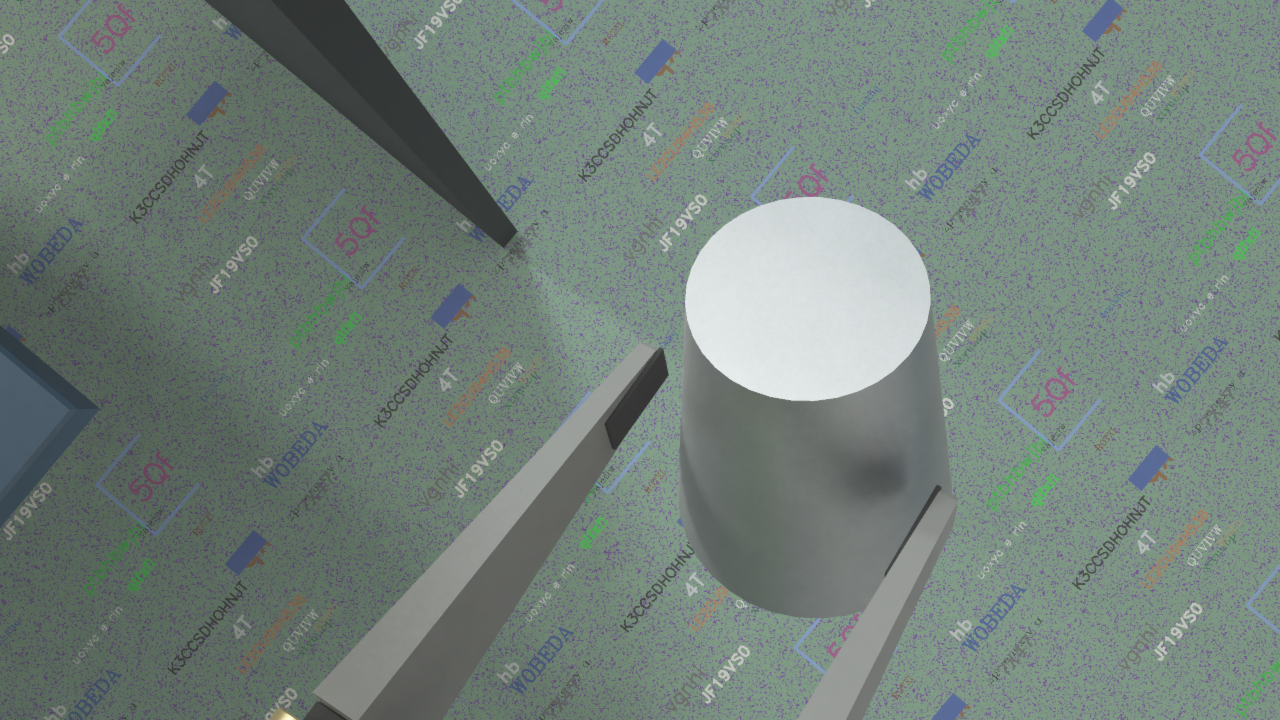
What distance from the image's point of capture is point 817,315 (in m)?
0.29

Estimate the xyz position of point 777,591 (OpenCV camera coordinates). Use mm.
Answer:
(35, 59, 350)

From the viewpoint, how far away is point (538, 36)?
123.8 centimetres

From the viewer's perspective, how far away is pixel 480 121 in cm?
123.6

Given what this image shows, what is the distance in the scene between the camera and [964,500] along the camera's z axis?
1.23 metres

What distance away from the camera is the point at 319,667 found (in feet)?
4.02

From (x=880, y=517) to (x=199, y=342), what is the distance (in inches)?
39.95

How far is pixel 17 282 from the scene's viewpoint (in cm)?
123.3

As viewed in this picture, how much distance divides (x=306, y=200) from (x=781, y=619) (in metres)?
0.57

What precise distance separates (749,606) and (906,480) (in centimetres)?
92.7

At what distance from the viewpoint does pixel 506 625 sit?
1.23m

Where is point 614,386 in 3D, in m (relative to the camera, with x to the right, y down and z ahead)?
(-0.006, 0.006, 0.334)

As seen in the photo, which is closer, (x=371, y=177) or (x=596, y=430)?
(x=596, y=430)

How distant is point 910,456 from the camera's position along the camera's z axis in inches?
12.32

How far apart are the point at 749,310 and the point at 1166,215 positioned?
1.05m

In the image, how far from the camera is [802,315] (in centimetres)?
29.2

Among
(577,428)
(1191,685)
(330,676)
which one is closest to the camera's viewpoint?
(330,676)

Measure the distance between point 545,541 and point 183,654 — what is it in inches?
39.16

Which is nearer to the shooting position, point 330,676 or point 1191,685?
point 330,676

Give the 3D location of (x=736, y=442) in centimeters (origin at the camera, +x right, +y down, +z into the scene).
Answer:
(2.1, 1.8, 30.4)

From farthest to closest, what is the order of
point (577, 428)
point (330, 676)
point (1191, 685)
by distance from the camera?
point (1191, 685) → point (577, 428) → point (330, 676)

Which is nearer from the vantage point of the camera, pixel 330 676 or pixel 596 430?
pixel 330 676
